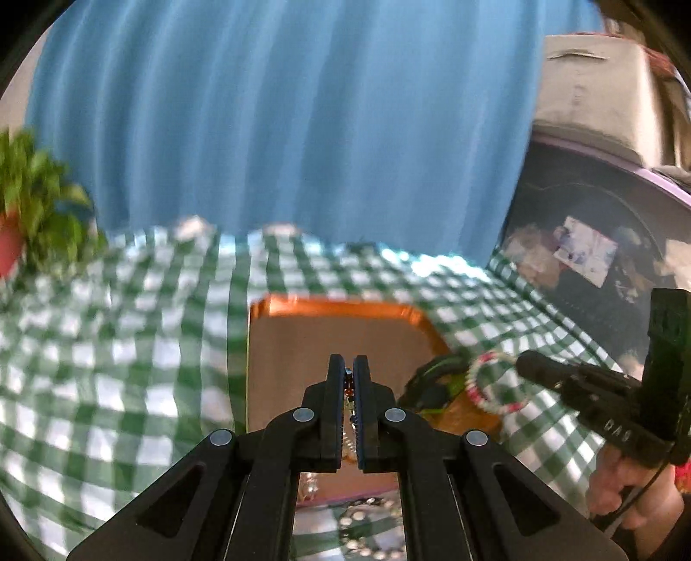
Looking at the surface at (407, 269) and the surface at (544, 351), what sits nearer the lens is the surface at (544, 351).
The surface at (380, 121) has a depth from the camera of 412 millimetres.
Between the surface at (553, 234) and the surface at (345, 135), the distance is 542 millimetres.
Of the surface at (553, 234) and the surface at (163, 326), the more remote from the camera is the surface at (553, 234).
